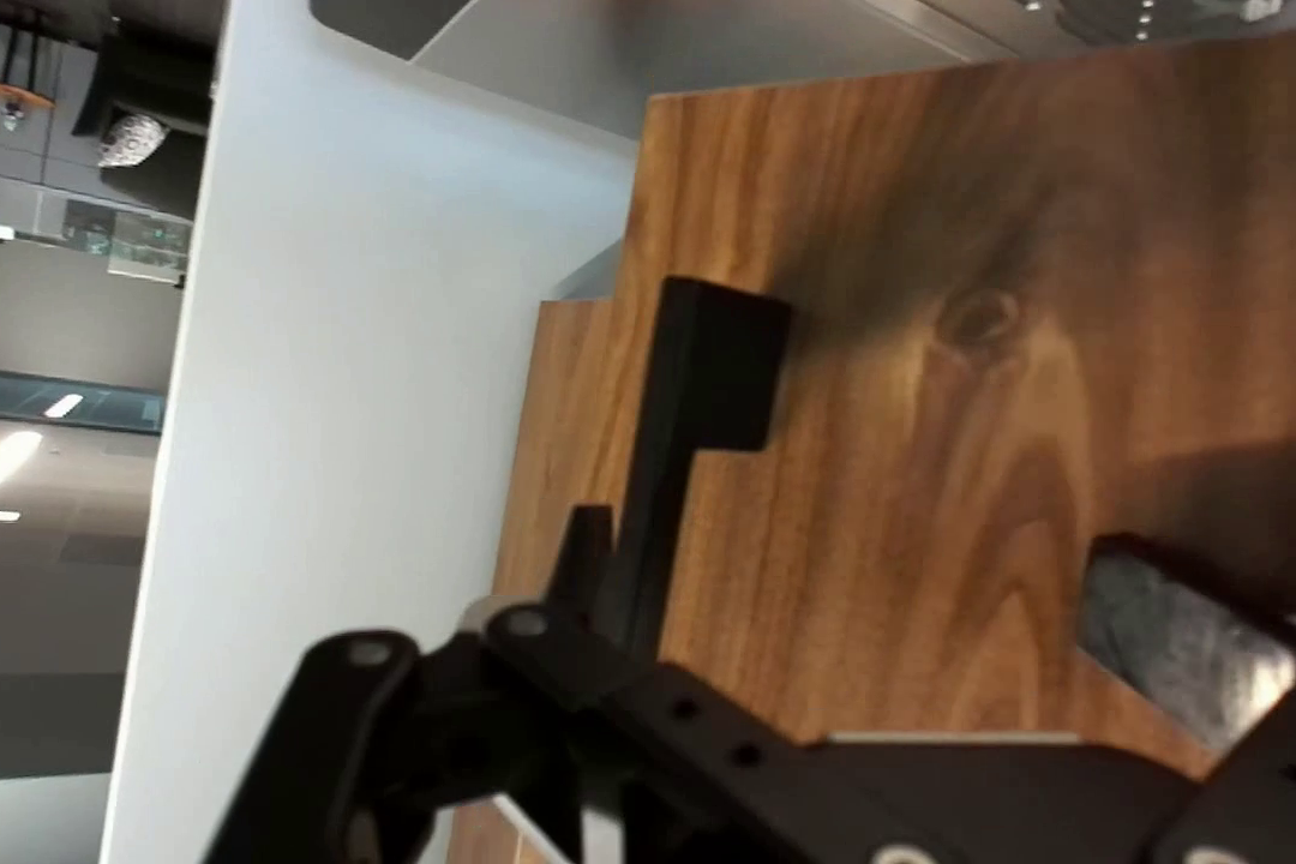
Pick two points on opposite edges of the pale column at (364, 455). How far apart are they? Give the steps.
Real size ≈ 30.8 cm
Opposite edges: (165, 426), (506, 477)
Apparent size = √((506 − 165)² + (477 − 426)²) = 345 px
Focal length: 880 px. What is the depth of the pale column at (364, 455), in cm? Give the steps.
Distance from the camera = focal length × real size ÷ apparent size = 880 × 30.8 ÷ 345 = 78.6 cm
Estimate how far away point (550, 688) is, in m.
0.101
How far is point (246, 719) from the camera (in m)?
0.820
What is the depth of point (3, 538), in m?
3.864
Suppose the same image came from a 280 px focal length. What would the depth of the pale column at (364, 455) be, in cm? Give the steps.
Distance from the camera = focal length × real size ÷ apparent size = 280 × 30.8 ÷ 345 = 25.0 cm
